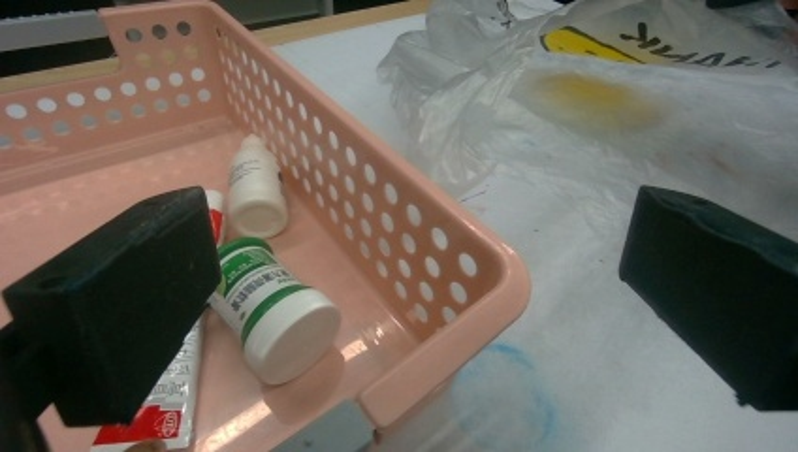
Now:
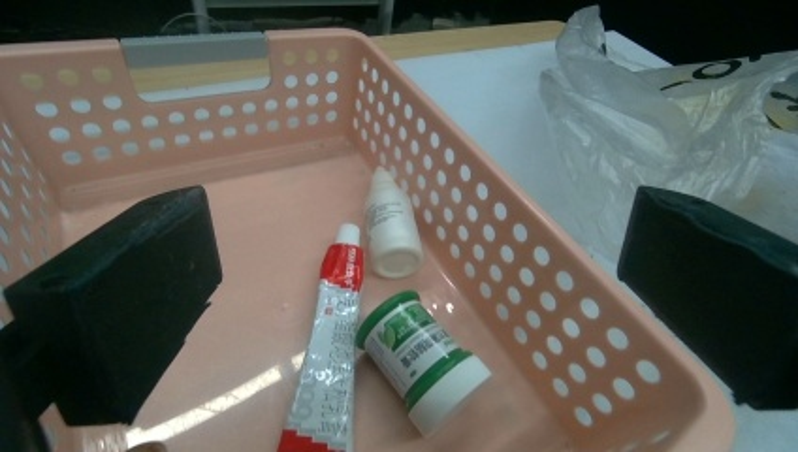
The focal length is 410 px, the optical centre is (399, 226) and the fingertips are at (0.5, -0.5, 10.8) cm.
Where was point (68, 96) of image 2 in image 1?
out of view
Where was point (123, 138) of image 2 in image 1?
out of view
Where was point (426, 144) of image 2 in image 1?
[284, 105]
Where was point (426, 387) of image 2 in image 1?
[251, 326]
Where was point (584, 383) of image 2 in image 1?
[433, 300]
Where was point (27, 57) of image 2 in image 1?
out of view
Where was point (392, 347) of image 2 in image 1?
[223, 293]
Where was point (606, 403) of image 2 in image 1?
[451, 313]
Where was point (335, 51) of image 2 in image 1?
[186, 24]
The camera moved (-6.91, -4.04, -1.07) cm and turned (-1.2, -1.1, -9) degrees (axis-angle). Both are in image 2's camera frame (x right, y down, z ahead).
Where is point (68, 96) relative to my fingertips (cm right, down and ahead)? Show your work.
In image 1: out of view, so can't triangulate
Depth ≈ 22.1 cm
Right of the camera ≈ -18.0 cm
Down from the camera ≈ -7.1 cm
From the fingertips = (right, down, depth) - fingertips = (-18.0, -7.1, 22.1) - (0.5, -0.5, 10.8) = (-18.5, -6.6, 11.3) cm
Between the fingers? no
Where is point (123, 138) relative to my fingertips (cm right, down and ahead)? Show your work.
In image 1: out of view, so can't triangulate
Depth ≈ 24.7 cm
Right of the camera ≈ -16.8 cm
Down from the camera ≈ -5.4 cm
From the fingertips = (right, down, depth) - fingertips = (-16.8, -5.4, 24.7) - (0.5, -0.5, 10.8) = (-17.3, -4.9, 13.9) cm
Between the fingers? no
